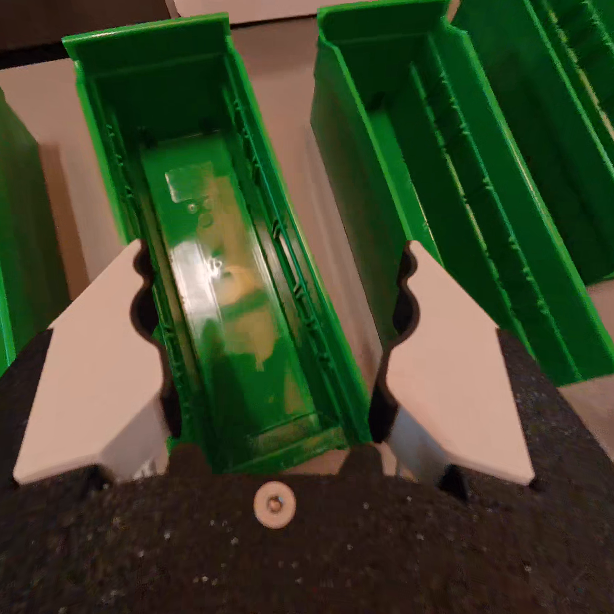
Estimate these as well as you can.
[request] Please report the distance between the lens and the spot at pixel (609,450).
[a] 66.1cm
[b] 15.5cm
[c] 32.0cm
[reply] [c]
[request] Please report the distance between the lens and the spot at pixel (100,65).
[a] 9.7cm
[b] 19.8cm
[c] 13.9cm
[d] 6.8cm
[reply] [b]
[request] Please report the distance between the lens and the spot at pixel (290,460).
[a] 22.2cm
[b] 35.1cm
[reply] [a]
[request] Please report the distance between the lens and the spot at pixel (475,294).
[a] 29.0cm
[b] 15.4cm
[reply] [a]
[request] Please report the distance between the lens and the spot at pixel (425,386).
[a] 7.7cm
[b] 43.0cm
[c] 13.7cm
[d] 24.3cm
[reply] [a]
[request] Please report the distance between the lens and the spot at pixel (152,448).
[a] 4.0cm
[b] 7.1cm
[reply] [b]
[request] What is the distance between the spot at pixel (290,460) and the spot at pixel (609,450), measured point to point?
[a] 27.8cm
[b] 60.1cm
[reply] [a]
